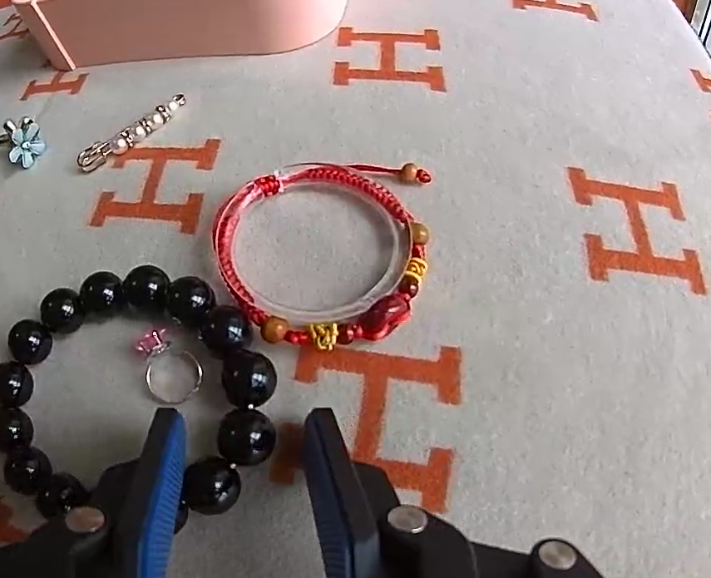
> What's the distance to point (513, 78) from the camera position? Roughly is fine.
191 millimeters.
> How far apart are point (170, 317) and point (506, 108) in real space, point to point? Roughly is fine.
145 millimeters.
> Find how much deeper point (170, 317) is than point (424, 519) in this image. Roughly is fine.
70 millimeters.
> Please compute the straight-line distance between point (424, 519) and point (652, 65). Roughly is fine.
226 millimeters.
